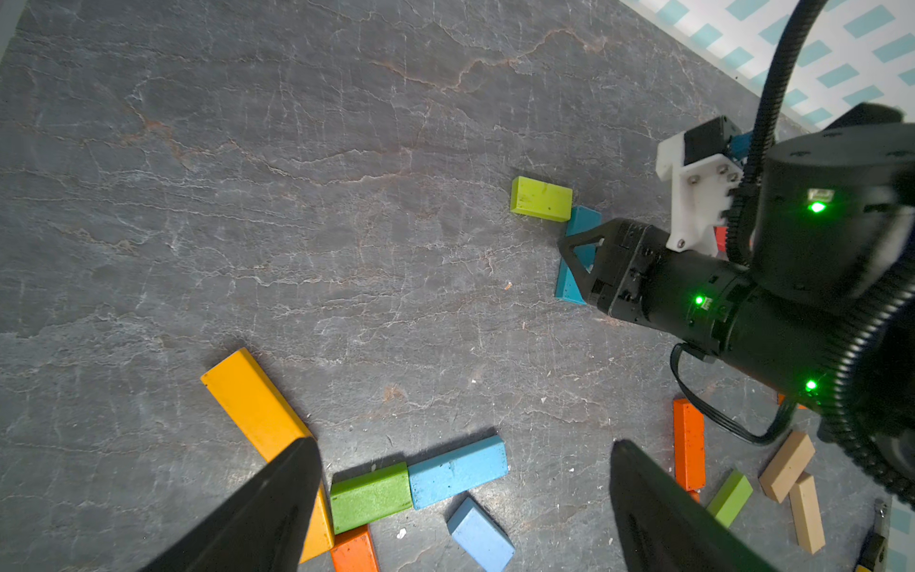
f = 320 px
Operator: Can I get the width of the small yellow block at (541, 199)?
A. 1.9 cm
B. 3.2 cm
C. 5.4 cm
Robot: B
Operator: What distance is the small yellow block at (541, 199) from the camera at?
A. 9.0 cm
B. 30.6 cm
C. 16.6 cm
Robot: B
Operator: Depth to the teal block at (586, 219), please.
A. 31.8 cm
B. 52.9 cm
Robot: A
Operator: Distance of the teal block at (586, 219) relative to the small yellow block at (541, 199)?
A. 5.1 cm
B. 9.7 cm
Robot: A
